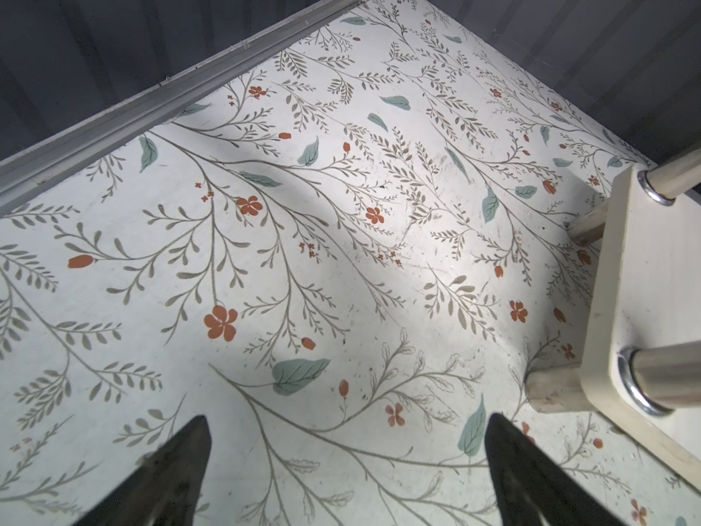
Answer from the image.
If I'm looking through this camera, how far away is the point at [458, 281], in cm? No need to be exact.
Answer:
Its depth is about 22 cm.
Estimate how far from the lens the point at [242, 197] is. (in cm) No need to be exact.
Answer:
The point at [242, 197] sits about 20 cm away.
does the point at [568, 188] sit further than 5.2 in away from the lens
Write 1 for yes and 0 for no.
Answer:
1
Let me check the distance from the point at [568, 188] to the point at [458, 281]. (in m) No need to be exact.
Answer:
That's roughly 0.19 m.
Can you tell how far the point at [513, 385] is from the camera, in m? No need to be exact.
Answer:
I'd say 0.20 m.
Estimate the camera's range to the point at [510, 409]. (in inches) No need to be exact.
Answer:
I'd estimate 7 in.
